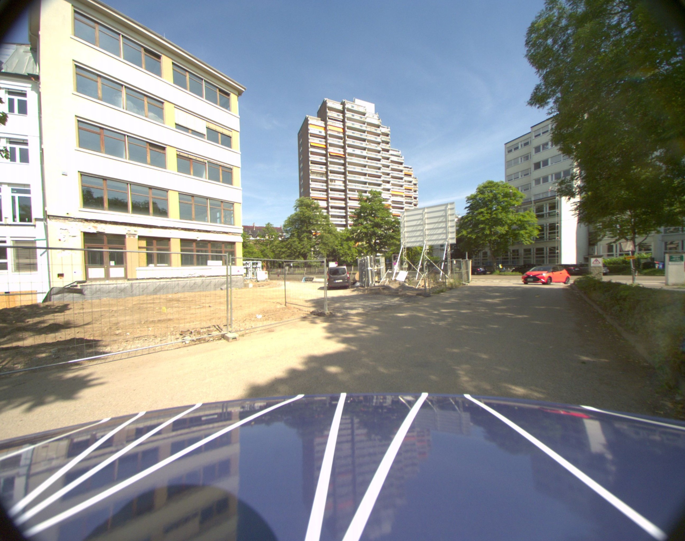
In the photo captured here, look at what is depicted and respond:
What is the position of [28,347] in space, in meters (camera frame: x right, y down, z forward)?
(-7.64, 1.81, 5.84)

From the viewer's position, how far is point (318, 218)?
36663mm

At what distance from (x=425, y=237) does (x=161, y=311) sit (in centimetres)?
1962

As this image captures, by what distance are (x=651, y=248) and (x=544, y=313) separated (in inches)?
1724

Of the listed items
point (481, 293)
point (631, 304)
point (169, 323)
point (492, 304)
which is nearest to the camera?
point (631, 304)

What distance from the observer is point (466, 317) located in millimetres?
8027

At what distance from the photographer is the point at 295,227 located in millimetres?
37287

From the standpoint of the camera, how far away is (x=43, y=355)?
192 inches

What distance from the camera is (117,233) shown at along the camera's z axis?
719 inches

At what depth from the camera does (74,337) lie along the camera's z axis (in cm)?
641

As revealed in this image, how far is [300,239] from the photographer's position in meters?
39.9

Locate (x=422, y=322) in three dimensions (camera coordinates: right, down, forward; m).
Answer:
(2.48, 1.54, 7.54)

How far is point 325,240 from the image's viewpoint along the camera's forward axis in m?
35.0

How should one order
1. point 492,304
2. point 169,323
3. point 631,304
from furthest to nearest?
point 492,304 → point 169,323 → point 631,304

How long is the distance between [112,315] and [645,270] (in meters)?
45.8

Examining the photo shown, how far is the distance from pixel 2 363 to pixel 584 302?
16683 mm

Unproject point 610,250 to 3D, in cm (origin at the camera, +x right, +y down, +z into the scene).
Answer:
(4322, -373, 3892)

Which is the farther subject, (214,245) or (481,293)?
(214,245)

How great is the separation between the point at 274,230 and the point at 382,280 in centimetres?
2940

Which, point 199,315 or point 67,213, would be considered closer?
point 199,315

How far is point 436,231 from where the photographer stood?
69.6 ft

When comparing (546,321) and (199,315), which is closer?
(546,321)

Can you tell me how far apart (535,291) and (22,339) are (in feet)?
69.2
